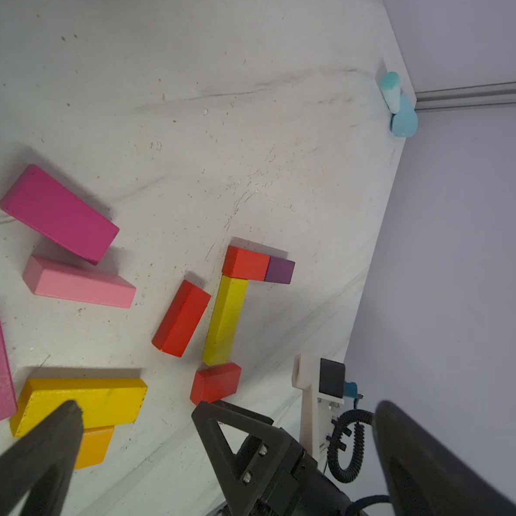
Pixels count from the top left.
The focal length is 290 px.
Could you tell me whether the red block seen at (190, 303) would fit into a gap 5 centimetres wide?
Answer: Yes.
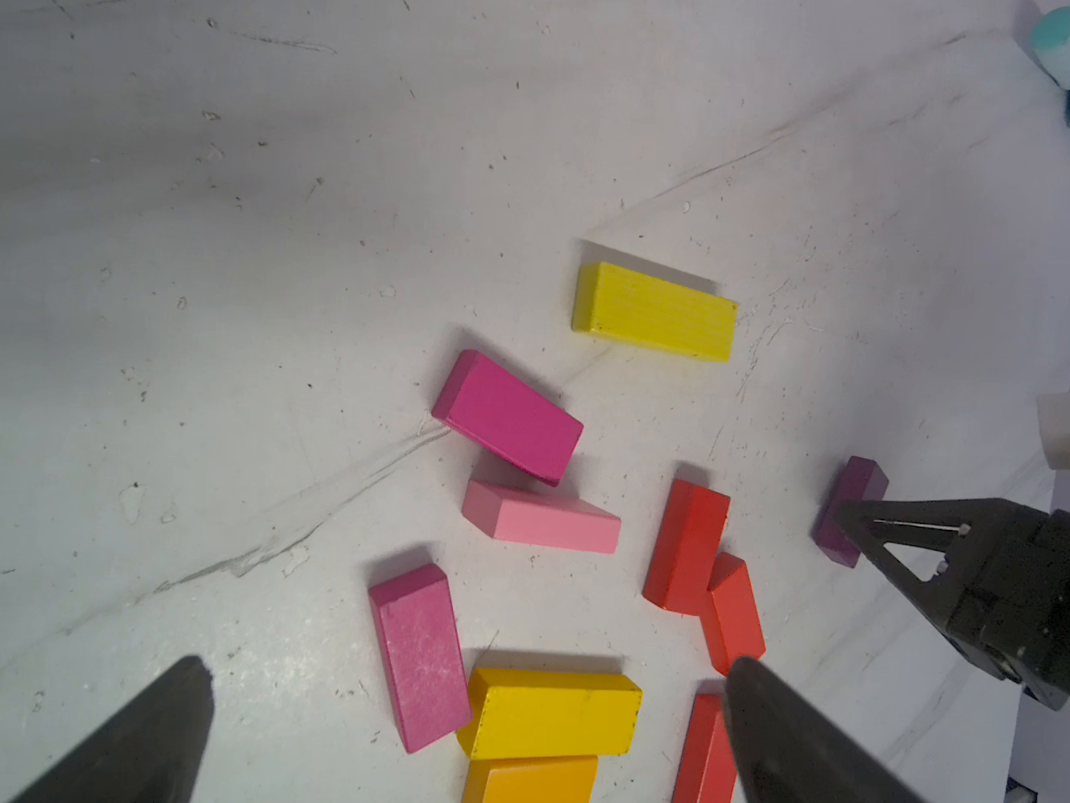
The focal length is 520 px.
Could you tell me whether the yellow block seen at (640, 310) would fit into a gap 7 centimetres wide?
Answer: Yes.
